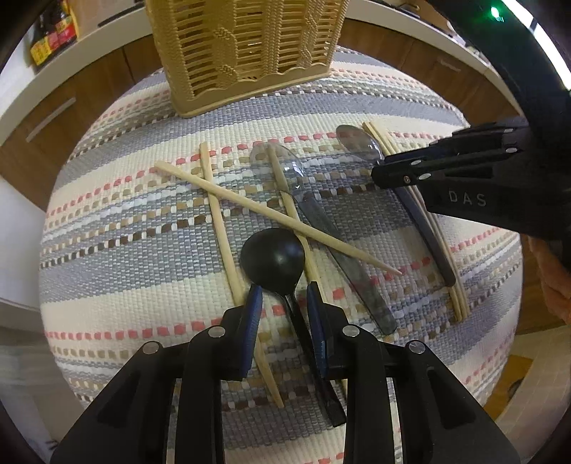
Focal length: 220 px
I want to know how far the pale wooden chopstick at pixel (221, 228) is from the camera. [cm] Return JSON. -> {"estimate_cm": 13.9}
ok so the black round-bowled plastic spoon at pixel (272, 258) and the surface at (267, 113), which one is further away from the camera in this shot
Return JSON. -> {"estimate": "surface at (267, 113)"}
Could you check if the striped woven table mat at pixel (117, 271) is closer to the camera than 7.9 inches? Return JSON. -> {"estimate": true}
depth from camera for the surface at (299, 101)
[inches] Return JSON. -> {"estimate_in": 7.5}
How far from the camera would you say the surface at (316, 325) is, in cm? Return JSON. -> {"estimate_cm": 8.6}
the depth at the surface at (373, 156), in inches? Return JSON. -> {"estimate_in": 6.8}
